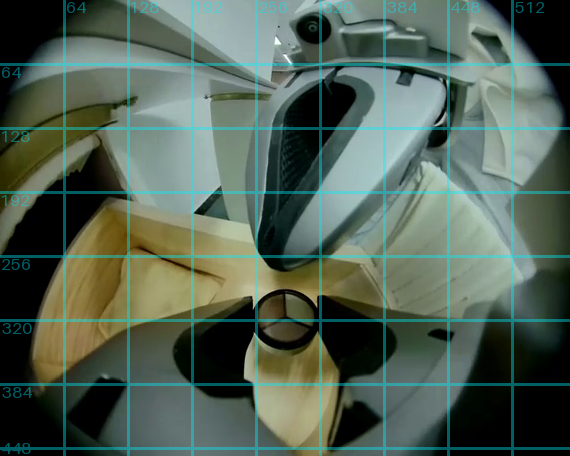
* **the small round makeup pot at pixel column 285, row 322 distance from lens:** 7 centimetres.
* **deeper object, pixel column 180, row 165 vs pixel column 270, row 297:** Pixel column 180, row 165.
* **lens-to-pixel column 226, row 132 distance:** 53 centimetres.
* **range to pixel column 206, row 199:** 93 centimetres.
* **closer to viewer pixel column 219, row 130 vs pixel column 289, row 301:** Pixel column 289, row 301.
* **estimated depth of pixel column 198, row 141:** 65 centimetres.
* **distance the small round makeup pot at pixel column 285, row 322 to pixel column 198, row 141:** 99 centimetres.
